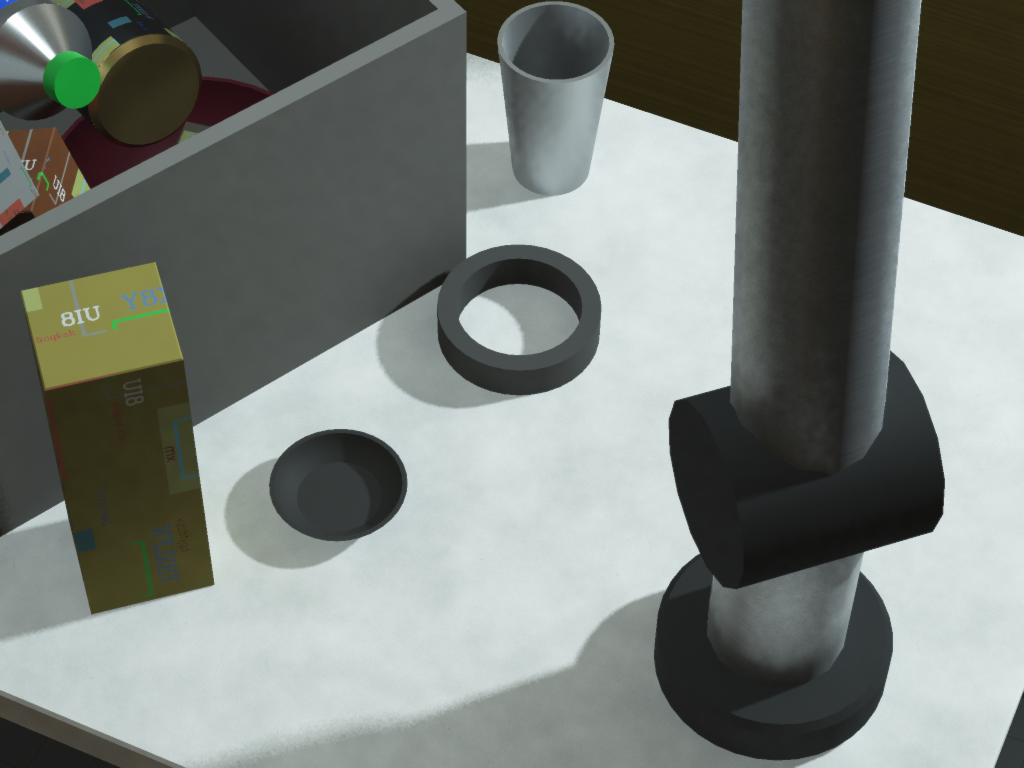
Prompt: What's the depth to the bowl at (338, 484)?
A) 1.4 feet
B) 9.2 feet
C) 2.6 feet
D) 4.9 feet
Response: D

Prompt: Which is closer: pixel (779, 150), the box at (121, 434)?
A) the box at (121, 434)
B) pixel (779, 150)
Response: B

Prompt: How far from the camera would you say the cup at (550, 107) is?
A) 2.0 feet
B) 5.1 feet
C) 3.2 feet
D) 1.2 feet
Response: B

Prompt: From the camera, how far is the bottle at (44, 60)?
A) 4.7 feet
B) 12.0 feet
C) 19.2 feet
D) 7.5 feet
Response: A

Prompt: Give me the depth of pixel (559, 162).
A) 1.3 feet
B) 5.3 feet
C) 10.6 feet
D) 2.6 feet
Response: B

